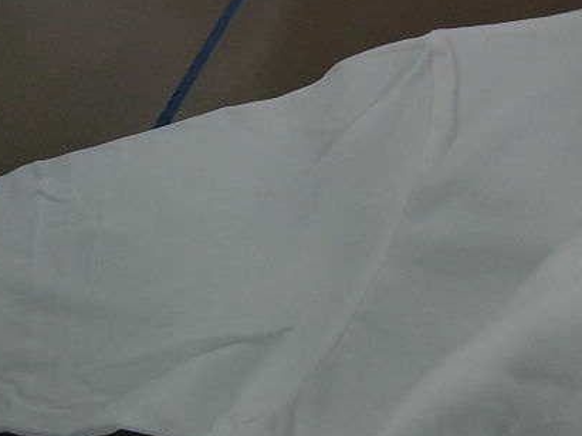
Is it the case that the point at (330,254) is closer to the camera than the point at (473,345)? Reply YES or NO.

NO

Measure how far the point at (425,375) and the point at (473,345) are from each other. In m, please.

0.043 m

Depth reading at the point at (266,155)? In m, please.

0.392 m

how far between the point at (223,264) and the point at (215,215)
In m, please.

0.035 m

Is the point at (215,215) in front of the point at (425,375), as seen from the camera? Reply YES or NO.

NO

